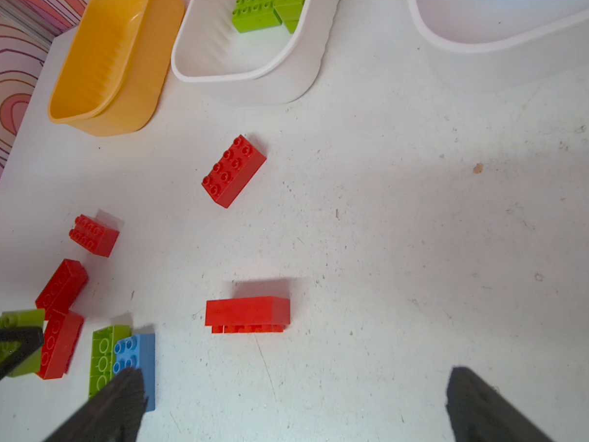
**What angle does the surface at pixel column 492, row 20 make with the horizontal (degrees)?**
2

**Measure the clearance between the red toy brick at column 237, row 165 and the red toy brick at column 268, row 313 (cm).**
9.0

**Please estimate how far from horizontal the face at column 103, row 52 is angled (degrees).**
82

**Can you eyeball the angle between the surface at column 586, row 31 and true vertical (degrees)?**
10

